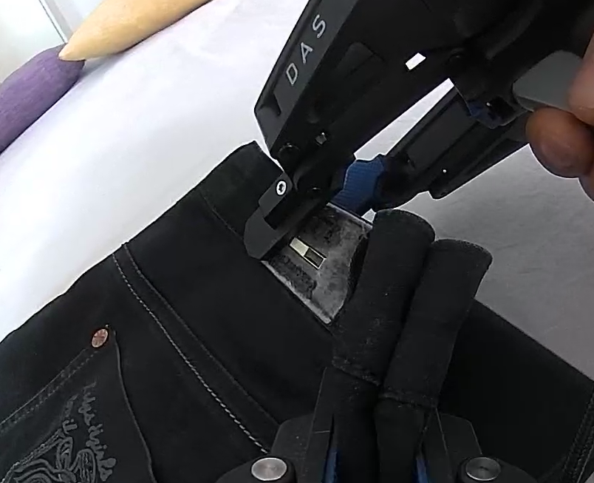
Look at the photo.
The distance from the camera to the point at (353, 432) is 0.085 m.
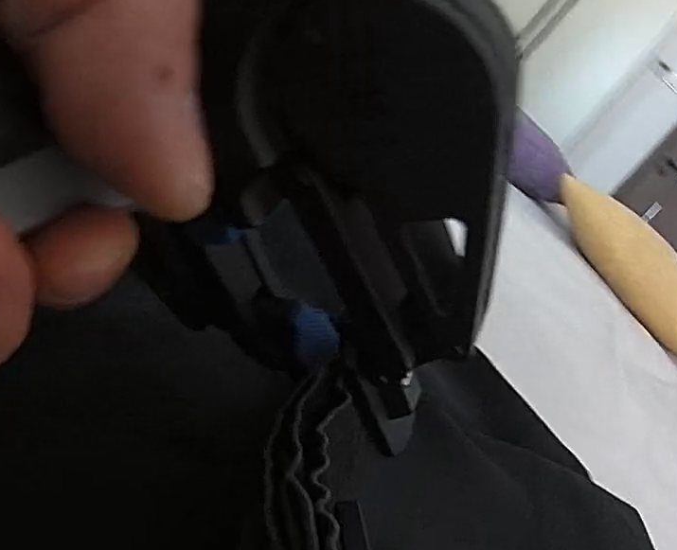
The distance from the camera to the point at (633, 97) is 2.939 m.
